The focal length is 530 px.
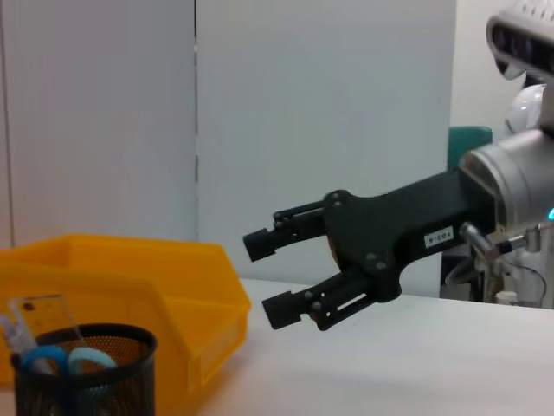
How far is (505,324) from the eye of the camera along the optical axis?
665 millimetres

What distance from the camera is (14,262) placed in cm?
50.3

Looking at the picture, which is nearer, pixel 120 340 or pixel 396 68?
pixel 120 340

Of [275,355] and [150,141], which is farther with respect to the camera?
[150,141]

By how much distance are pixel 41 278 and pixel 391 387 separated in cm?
32.3

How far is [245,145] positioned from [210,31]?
18.7 centimetres

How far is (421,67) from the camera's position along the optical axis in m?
0.757

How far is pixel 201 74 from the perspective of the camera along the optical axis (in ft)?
2.814

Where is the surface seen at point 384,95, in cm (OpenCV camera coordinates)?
(16.7, -16.8, 77.7)

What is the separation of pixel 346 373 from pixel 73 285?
269 mm

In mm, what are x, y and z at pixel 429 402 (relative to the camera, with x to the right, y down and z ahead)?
(138, 167, 462)

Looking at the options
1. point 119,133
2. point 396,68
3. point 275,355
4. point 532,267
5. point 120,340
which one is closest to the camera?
point 120,340

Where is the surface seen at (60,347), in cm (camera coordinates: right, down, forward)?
(-11.2, 7.4, 28.4)

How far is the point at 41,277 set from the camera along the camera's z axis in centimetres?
44.0

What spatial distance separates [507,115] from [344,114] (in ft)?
4.614

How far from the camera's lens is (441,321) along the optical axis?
26.51 inches

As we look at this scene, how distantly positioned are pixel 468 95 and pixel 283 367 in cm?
220.6

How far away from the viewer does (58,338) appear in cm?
28.3

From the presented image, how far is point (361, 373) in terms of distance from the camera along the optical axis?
51.9 centimetres

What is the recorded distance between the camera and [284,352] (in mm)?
565

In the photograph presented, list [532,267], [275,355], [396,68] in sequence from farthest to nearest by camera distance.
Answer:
[532,267]
[396,68]
[275,355]

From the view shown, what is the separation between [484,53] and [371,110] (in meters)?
1.879
